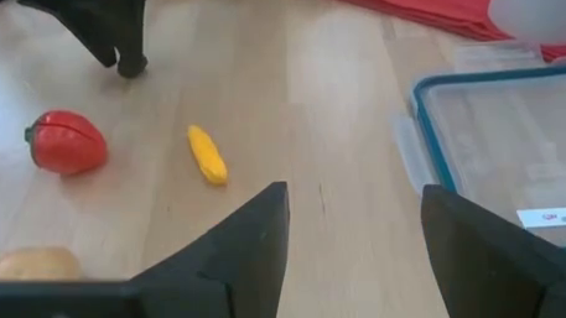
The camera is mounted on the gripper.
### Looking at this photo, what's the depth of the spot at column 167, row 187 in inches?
11.4 inches

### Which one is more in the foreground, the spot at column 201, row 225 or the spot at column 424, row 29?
The spot at column 201, row 225

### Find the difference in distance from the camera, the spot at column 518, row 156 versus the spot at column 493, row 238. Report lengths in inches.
7.7 inches

